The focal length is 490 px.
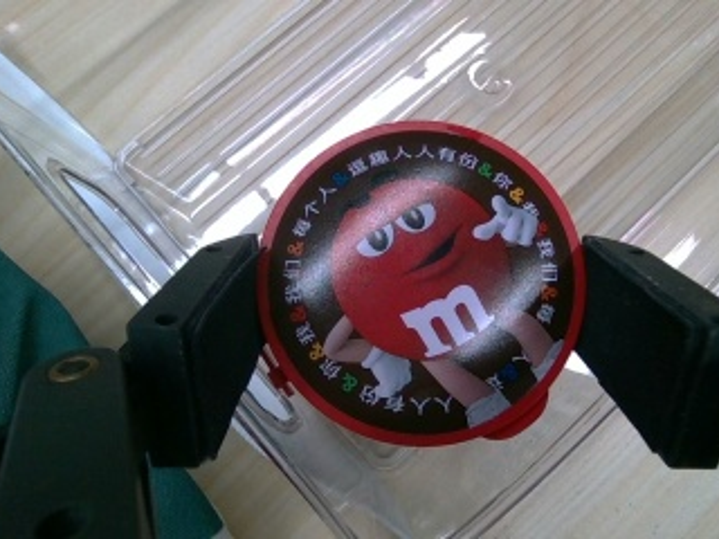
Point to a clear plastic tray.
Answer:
[684,102]

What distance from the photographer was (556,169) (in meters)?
0.180

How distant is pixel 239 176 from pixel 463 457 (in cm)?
13.0

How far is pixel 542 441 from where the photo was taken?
165 mm

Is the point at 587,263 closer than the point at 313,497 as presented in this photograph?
Yes

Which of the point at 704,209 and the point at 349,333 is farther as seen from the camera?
the point at 704,209

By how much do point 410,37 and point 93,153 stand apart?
0.427 feet

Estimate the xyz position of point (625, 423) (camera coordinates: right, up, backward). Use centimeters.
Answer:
(9.3, -5.4, -16.4)

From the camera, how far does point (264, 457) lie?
16.8cm

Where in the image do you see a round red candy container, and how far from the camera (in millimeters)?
(423, 279), 88 millimeters

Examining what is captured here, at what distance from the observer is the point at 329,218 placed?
3.70 inches

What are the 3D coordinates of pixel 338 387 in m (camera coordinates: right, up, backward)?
(-0.004, -0.021, -0.087)

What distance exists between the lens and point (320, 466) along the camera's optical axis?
166 mm

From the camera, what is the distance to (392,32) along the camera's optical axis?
0.633 ft

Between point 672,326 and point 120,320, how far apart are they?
0.170m

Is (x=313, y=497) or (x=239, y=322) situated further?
(x=313, y=497)

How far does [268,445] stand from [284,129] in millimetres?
116

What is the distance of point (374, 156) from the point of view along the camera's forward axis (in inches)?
3.78

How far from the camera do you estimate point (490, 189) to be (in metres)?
0.092
